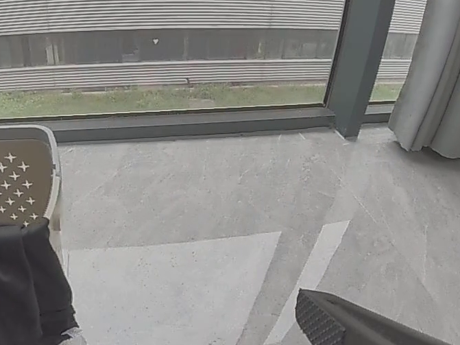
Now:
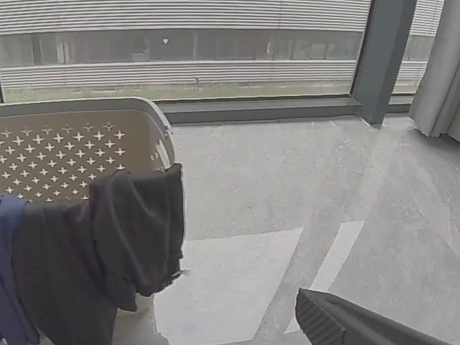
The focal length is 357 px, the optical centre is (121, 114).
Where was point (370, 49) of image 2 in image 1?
[344, 54]
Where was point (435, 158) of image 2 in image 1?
[415, 175]
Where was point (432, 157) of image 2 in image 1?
[412, 174]
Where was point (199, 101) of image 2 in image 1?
[154, 115]
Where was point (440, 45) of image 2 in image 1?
[422, 50]
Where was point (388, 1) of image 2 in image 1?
[363, 3]
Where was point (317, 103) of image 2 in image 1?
[286, 114]
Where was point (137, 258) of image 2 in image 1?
out of view
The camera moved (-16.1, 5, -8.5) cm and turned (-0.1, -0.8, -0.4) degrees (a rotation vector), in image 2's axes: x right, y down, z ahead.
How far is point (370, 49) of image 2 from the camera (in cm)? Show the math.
In image 1: (344, 54)
Lens distortion: too large to triangulate
Depth: about 123.3 cm
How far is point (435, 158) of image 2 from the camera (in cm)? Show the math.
In image 1: (415, 175)
Lens distortion: too large to triangulate
Depth: about 104.5 cm
